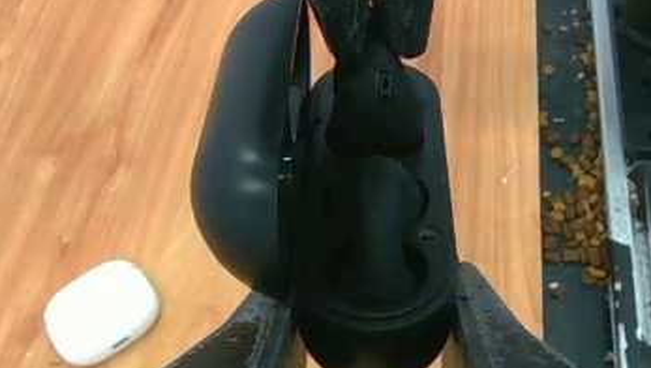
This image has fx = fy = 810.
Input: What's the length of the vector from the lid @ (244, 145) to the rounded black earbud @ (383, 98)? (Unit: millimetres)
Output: 31 millimetres
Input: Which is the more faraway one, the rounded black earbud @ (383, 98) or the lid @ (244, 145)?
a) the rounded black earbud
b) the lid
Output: a)
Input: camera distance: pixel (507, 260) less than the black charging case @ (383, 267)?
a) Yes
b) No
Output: b)
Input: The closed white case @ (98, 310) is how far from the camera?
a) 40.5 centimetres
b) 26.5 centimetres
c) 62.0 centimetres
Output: a)
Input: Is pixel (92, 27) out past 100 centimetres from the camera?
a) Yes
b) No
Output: b)
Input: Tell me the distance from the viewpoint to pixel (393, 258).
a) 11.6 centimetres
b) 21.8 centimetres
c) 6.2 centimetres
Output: a)
